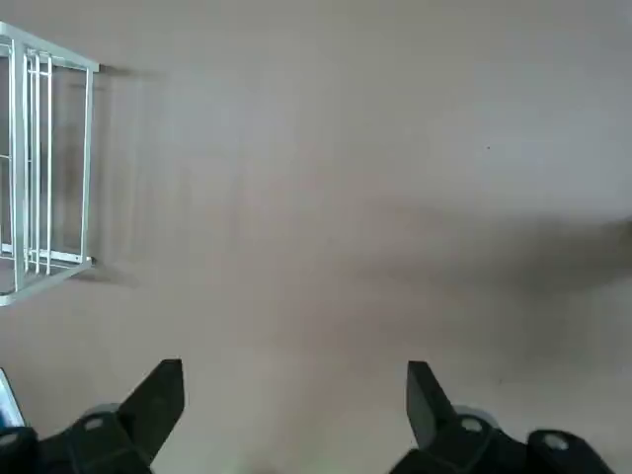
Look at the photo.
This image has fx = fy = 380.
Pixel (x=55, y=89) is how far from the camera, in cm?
Somewhere near 56.8 cm.
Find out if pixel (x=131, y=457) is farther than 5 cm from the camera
yes
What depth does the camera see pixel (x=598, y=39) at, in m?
About 0.543 m.
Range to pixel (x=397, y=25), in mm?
544 mm or so.
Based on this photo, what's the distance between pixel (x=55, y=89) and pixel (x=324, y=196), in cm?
It comes to 43.3 cm.
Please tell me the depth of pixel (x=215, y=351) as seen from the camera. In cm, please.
It's roughly 65.5 cm from the lens.
